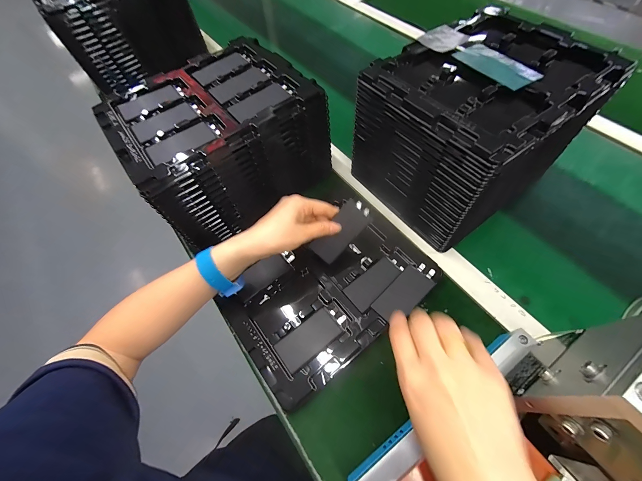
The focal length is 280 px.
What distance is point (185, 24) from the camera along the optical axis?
25.79 inches

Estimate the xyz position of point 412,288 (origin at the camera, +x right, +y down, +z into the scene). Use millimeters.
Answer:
(124, 65, 377)

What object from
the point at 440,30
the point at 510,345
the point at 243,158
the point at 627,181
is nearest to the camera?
the point at 510,345

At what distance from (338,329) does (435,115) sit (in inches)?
11.13

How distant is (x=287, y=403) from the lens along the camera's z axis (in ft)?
1.070

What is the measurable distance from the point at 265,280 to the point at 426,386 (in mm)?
273

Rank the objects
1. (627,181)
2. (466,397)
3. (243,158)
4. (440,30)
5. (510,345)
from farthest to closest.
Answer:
(627,181)
(440,30)
(243,158)
(510,345)
(466,397)

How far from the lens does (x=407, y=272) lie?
391mm

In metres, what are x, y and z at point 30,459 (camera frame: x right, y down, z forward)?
(-0.185, 0.140, 0.178)

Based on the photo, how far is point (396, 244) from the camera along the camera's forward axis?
0.418m

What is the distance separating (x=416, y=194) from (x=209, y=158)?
283 millimetres

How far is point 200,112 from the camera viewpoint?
395mm

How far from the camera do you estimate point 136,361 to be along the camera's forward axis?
33.1 cm

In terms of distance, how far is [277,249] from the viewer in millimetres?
334

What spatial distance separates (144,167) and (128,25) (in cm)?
51.3

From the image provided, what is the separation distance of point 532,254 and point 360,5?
915 mm

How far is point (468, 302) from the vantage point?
39.4 centimetres

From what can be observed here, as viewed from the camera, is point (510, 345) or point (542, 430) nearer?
point (542, 430)

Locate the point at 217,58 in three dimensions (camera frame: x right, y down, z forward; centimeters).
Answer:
(-16.8, -29.5, 45.2)

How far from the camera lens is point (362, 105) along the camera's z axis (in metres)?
0.401

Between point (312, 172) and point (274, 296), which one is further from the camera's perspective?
point (312, 172)

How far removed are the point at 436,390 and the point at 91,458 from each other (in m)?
0.259

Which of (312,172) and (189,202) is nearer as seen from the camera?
(189,202)
